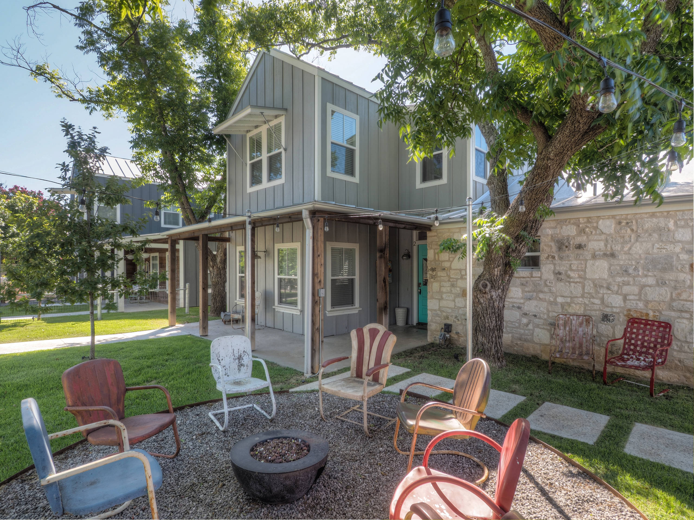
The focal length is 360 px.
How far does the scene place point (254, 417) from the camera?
4039 millimetres

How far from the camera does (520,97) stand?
454 cm

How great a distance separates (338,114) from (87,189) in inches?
190

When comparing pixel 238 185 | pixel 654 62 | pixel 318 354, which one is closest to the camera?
pixel 654 62

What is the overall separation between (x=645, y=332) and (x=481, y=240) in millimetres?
2774

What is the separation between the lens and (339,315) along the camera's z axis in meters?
8.36

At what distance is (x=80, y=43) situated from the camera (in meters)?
9.63

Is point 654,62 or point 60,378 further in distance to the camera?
point 60,378

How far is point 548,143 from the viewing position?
15.2 feet

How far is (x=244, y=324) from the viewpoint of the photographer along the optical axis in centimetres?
907

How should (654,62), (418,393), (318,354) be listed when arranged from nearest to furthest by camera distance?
(654,62)
(418,393)
(318,354)

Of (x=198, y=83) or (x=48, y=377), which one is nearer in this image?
(x=48, y=377)

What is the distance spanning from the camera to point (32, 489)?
270 centimetres

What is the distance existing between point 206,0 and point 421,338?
7390 mm

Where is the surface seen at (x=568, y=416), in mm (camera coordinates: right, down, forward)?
(2505, 1771, 4020)

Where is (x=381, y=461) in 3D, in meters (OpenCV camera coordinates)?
(0.30, 1.75, 3.09)

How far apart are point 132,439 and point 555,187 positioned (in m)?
7.90

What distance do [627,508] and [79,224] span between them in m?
7.12

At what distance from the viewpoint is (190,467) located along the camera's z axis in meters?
3.01

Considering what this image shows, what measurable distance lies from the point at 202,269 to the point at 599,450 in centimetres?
792

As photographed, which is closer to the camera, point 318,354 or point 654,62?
point 654,62

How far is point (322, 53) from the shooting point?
40.1 ft

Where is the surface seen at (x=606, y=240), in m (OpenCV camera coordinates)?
(4.11, -0.32, 5.65)
